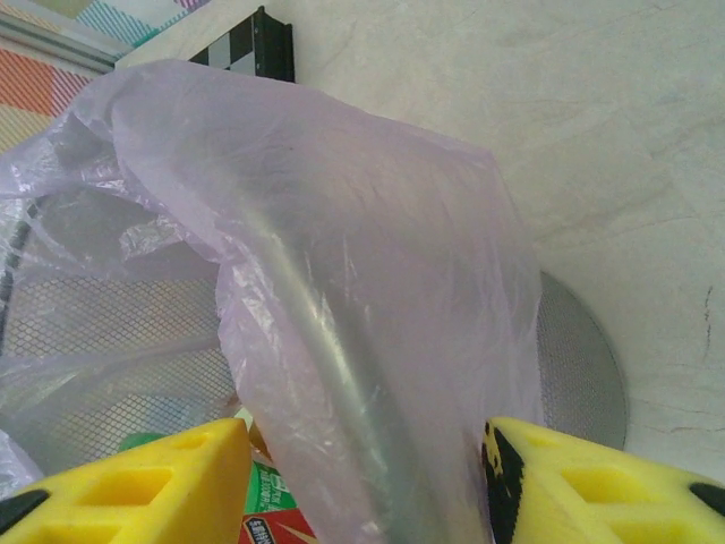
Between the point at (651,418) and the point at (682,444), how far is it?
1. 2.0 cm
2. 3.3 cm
1.
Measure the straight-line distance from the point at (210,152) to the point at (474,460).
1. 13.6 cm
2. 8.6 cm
2.
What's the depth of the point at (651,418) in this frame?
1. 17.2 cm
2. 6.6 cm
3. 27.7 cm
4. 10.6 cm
3.
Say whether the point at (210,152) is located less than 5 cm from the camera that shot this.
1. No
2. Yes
1.
